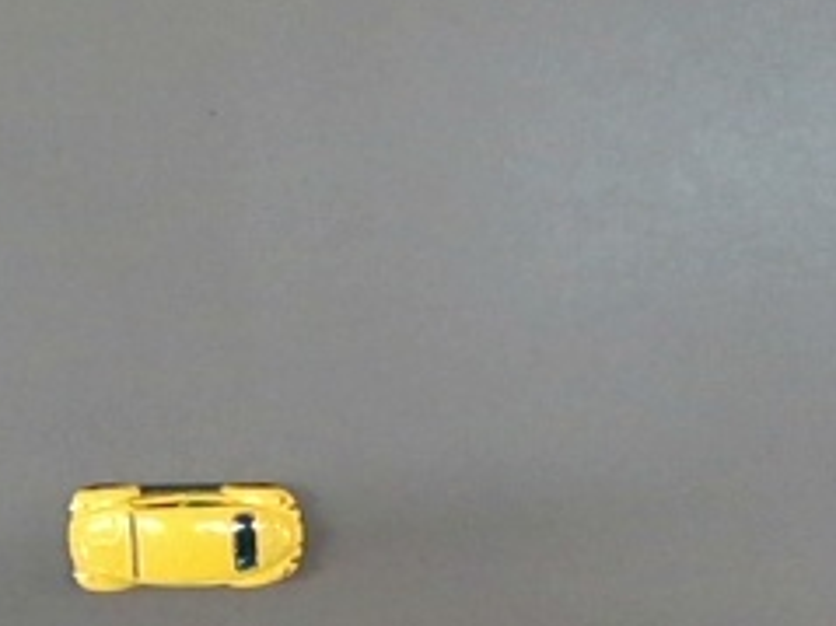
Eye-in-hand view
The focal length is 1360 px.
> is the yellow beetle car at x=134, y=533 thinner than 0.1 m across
Yep.
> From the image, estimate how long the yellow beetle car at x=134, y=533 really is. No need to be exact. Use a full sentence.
Measured along its longest side, the yellow beetle car at x=134, y=533 is about 0.10 m.
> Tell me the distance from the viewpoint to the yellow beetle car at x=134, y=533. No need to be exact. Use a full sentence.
Judging by eye, the yellow beetle car at x=134, y=533 is 0.60 m from the camera.
